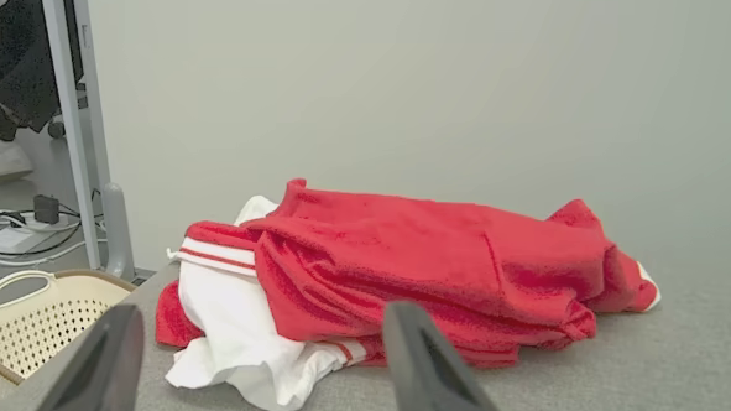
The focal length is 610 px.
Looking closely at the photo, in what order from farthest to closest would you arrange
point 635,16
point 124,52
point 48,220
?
point 48,220, point 124,52, point 635,16

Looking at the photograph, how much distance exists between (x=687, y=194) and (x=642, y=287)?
0.483 meters

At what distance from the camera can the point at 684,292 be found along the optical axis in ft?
1.431

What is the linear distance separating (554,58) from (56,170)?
4.957ft

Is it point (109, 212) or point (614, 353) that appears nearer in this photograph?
point (614, 353)

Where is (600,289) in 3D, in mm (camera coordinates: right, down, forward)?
(129, 47, 354)

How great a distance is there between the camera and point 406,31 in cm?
84.3

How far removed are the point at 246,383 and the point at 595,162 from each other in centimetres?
66.3

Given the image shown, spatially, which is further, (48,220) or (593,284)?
(48,220)

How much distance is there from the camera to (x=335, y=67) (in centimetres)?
87.9

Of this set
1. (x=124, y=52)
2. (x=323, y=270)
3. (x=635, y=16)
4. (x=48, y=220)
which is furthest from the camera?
(x=48, y=220)

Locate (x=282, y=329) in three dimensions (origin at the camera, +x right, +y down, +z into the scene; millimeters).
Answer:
(-45, 69, 328)

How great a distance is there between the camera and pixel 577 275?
1.104 ft

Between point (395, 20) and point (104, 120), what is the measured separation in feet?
1.679

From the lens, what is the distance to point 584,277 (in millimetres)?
340

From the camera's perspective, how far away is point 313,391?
319 millimetres

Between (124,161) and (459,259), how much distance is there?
2.777 ft

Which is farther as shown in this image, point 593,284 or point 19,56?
point 19,56

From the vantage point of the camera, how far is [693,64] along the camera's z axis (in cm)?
77.8

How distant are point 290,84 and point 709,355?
2.215ft

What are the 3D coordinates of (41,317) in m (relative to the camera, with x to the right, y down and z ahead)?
(-0.526, 0.179, 0.913)

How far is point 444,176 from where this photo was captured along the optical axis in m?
0.894

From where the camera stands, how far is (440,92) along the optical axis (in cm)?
85.8
